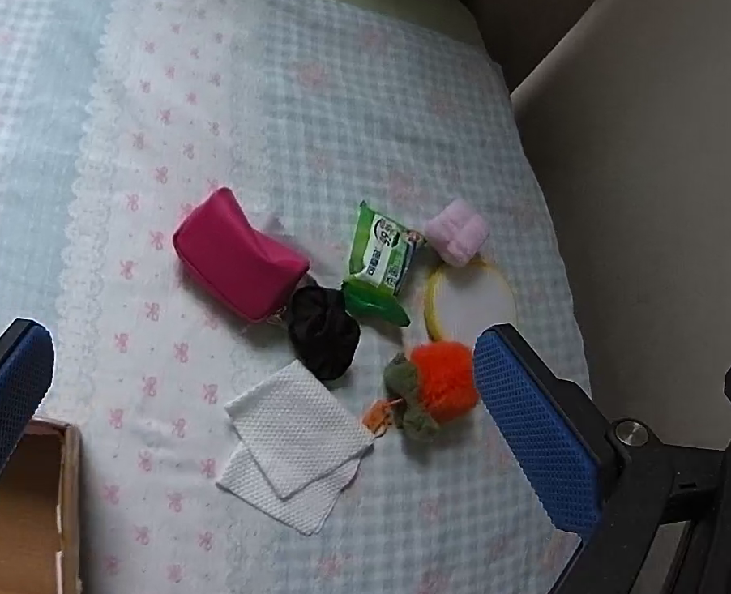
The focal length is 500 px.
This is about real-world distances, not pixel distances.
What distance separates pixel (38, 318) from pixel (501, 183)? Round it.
0.51m
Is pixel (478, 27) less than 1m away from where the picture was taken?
yep
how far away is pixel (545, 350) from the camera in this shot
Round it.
0.53m
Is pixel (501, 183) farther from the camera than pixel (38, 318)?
yep
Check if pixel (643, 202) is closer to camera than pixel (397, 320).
nope
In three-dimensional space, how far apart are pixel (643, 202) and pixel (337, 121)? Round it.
0.47m
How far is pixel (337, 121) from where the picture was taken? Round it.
0.50m
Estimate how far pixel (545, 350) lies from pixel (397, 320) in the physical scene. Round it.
0.20m
